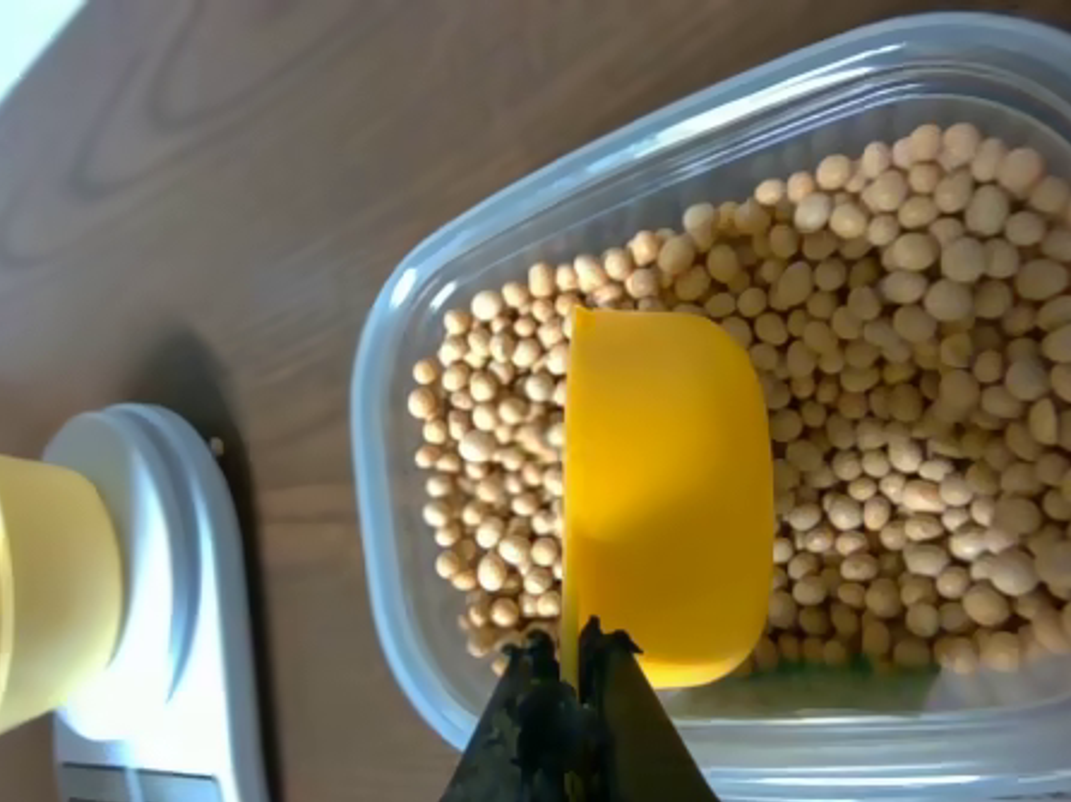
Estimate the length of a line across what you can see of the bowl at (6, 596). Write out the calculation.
Actual span ≈ 10.1 cm
Opposite edges: (12, 457), (12, 728)
Span in the image = 728 − 457 = 271 px
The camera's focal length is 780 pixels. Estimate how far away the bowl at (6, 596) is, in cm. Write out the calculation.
Distance from the camera = focal length × actual span / span in the image = 780 × 10.1 / 271 = 29.1 cm
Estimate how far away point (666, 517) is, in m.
0.112
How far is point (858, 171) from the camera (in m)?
0.139
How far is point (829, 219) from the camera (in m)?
0.142
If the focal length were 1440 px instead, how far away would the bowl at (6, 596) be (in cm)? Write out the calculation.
Distance from the camera = focal length × actual span / span in the image = 1440 × 10.1 / 271 = 53.7 cm
